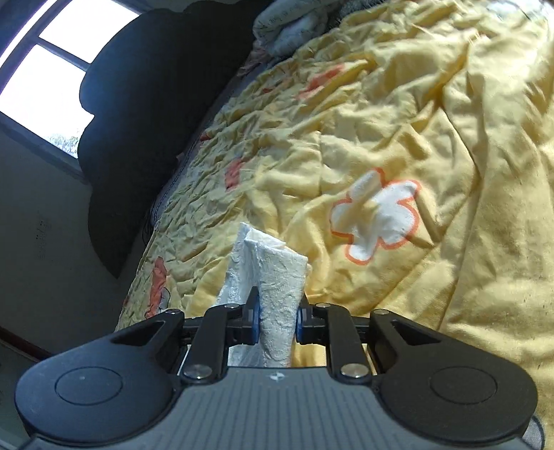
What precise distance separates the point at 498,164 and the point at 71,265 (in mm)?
1672

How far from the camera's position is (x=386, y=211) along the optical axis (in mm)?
149

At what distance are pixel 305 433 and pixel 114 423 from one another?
0.122ft

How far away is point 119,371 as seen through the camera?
50 mm

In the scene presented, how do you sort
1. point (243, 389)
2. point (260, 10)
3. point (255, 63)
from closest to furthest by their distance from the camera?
point (243, 389) → point (255, 63) → point (260, 10)

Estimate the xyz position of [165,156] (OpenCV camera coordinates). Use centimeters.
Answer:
(-59.7, -36.9, 132.0)

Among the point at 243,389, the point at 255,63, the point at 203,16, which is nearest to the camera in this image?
the point at 243,389

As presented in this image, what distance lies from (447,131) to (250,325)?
16.0cm

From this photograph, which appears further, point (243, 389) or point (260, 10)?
point (260, 10)

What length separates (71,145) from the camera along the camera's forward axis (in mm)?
1120

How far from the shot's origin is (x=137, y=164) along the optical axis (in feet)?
4.111

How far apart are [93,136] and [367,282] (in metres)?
1.485

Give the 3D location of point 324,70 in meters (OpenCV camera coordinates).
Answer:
(0.067, -0.219, 0.331)

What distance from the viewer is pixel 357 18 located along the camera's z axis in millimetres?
352

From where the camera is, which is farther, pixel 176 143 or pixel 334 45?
pixel 176 143

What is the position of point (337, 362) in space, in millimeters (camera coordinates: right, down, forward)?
(15, 34, 59)

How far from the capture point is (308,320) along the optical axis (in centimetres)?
9.2

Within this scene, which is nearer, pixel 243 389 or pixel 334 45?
pixel 243 389

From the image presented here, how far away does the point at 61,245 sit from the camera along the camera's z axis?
112.7 cm

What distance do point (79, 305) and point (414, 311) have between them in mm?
1694

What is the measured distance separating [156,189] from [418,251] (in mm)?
1408

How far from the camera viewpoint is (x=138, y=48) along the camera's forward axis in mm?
1121

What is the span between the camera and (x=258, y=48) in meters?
0.897
